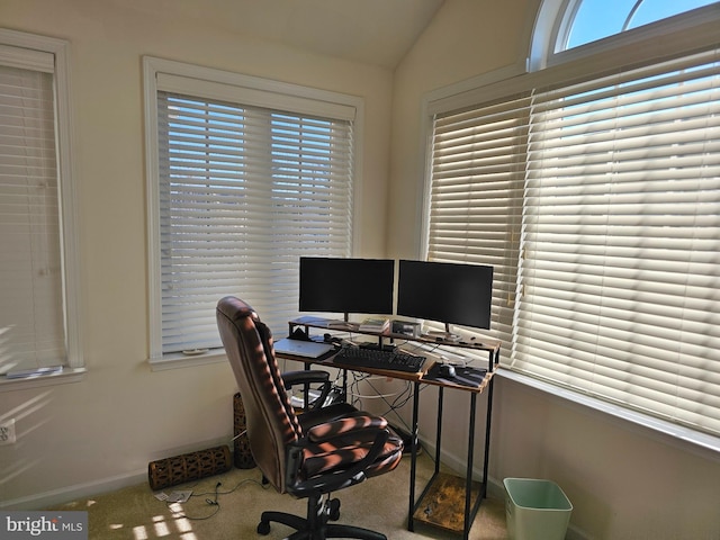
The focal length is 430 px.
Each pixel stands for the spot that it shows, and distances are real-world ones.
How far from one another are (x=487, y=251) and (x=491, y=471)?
4.17ft

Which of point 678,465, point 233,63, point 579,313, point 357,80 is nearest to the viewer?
point 678,465

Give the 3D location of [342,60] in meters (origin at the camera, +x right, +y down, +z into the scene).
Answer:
(-0.12, -1.43, 2.91)

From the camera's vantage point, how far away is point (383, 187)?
320 centimetres

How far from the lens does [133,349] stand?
7.89 feet

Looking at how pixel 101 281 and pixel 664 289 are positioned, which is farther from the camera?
pixel 101 281

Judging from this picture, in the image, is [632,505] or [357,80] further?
[357,80]

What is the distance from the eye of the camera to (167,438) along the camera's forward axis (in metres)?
2.53

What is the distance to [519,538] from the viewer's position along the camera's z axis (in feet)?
6.26

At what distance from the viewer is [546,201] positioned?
2188 mm

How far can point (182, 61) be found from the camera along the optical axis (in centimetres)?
239

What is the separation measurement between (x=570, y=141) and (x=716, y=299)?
3.04 ft

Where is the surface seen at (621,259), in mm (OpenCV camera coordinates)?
(1156, -47, 1890)

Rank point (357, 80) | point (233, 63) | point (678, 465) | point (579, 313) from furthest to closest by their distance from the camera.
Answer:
point (357, 80) > point (233, 63) > point (579, 313) > point (678, 465)

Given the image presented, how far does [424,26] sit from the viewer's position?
9.20 ft

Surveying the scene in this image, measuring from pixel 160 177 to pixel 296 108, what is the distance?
0.96 metres

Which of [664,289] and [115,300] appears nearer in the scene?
[664,289]

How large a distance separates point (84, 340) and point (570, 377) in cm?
251

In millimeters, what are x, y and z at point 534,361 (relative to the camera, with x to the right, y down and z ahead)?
(927, 486, 2266)

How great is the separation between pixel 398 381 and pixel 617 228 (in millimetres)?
1805

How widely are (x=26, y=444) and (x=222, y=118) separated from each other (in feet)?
6.69

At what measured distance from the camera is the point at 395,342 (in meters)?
3.02

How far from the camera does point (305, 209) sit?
295cm
